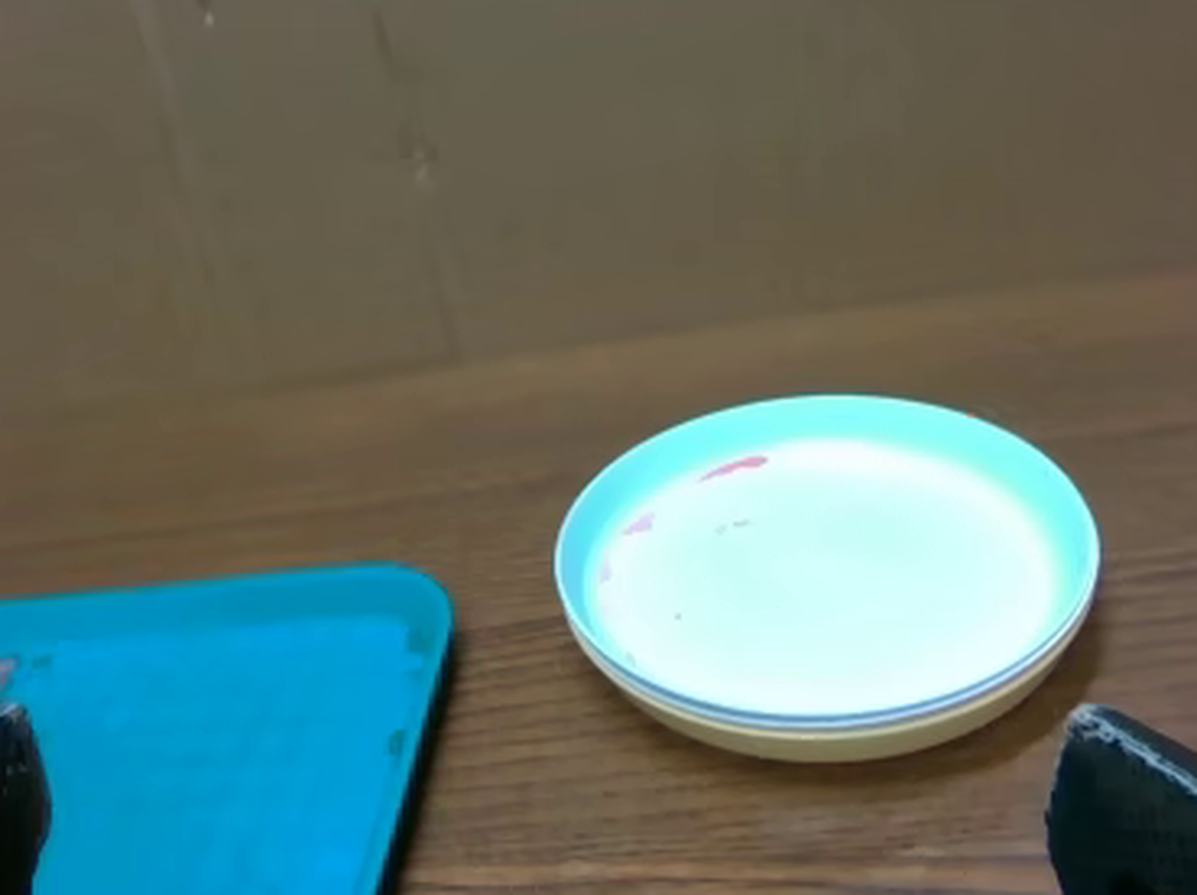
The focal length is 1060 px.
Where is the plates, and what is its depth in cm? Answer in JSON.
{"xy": [828, 569], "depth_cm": 38.8}
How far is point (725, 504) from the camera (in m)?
0.43
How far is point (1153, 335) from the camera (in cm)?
50.2
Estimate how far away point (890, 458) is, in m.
0.43
